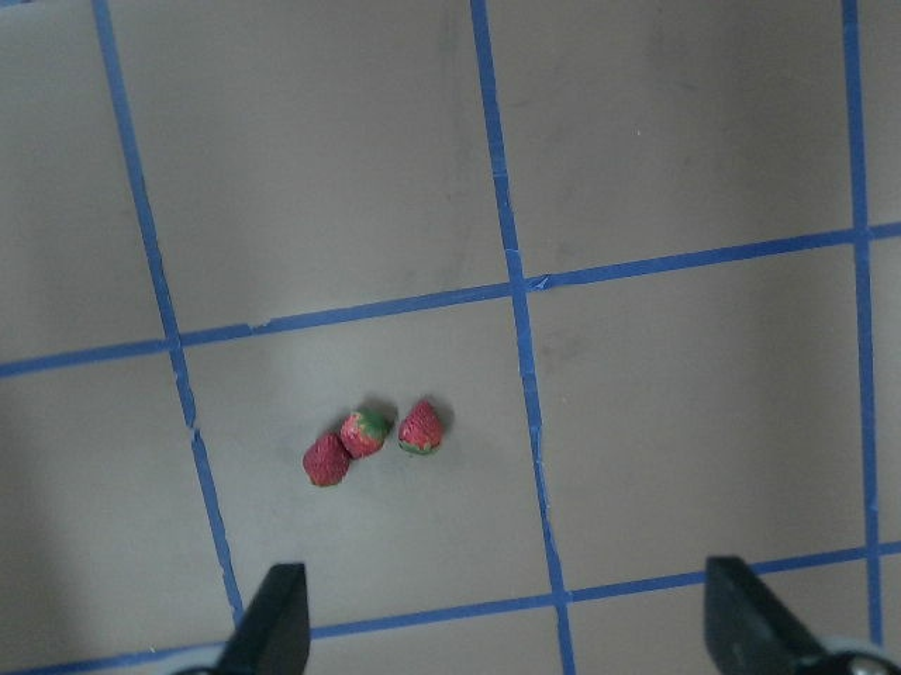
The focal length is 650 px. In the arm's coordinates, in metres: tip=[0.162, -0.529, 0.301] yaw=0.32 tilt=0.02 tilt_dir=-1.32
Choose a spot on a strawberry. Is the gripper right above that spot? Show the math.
Strawberry: pixel (420, 432)
Where the gripper would land: (474, 369)
Error right in the picture: about -0.038 m
Error up in the picture: about -0.038 m
Picture right, in the arm's axes = (cos(yaw), sin(yaw)) = (cos(0.32), sin(0.32)) = (0.949, 0.315)
Picture up, in the arm's axes = (-sin(yaw), cos(yaw)) = (-0.315, 0.949)
Move = error right * picture right + error up * picture up = -0.038 * (0.949, 0.315) + (-0.038) * (-0.315, 0.949) = (-0.024, -0.048) m
Goal = tip + move = (0.162, -0.529) + (-0.024, -0.048) = (0.138, -0.577) m
Distance to move = sqrt((-0.024)^2 + (-0.048)^2) = 0.054 m
Lined up (within 0.02 m)? 0.054 >= 0.02, so no
